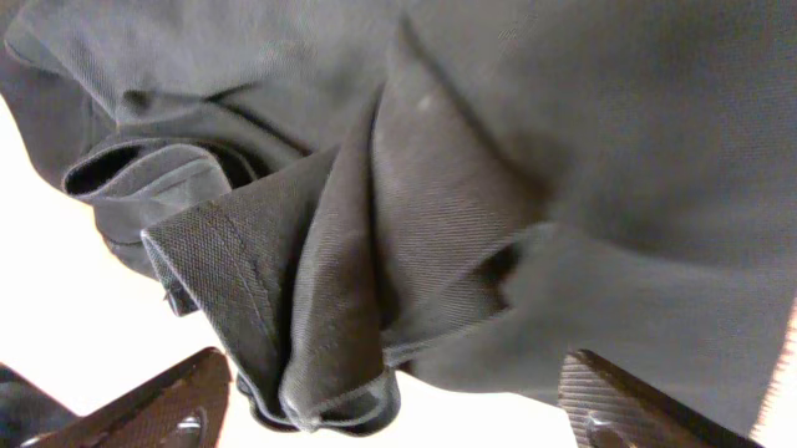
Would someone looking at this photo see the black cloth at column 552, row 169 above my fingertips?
Yes.
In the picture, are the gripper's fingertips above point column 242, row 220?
No.
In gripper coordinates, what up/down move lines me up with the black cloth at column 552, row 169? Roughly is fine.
Go 0.03 meters up.
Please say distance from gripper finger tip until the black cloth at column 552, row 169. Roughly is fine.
I'd put it at 0.09 meters.
